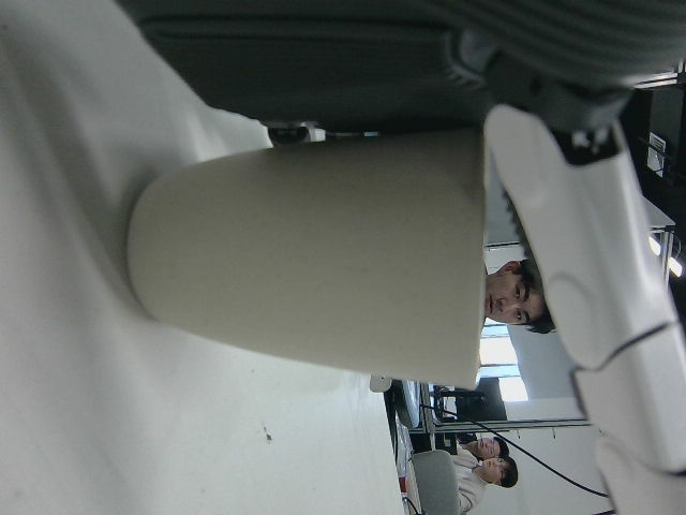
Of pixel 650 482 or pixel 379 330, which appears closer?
pixel 650 482

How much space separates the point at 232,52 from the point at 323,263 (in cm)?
5.2

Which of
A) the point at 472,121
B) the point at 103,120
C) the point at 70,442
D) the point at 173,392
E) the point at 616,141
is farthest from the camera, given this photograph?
the point at 173,392

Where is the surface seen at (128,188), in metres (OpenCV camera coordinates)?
(-0.071, -0.022, 0.162)

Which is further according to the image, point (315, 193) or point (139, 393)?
point (139, 393)

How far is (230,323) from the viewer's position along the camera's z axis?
0.14 meters

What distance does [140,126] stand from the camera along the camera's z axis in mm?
172

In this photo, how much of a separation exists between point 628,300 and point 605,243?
0.033 ft

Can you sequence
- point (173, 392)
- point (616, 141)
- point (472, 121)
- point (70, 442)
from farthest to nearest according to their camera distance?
point (173, 392), point (70, 442), point (472, 121), point (616, 141)

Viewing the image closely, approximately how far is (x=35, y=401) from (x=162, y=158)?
0.10m

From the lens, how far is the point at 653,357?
0.08m

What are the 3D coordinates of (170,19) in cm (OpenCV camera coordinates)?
(-2.6, -3.5, 7.4)

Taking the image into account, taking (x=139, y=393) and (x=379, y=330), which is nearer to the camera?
(x=379, y=330)

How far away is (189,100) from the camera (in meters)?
0.21

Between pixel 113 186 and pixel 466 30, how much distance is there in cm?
12.6

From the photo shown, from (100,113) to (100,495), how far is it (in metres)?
0.11

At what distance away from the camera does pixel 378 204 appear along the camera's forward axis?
0.363 feet

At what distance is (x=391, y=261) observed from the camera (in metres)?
0.11

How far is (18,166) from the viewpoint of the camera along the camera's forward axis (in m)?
0.12

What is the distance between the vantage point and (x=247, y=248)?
0.413 ft

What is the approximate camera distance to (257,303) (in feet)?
0.42

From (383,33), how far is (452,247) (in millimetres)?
48

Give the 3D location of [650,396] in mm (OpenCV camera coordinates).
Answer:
(49, 23, 80)
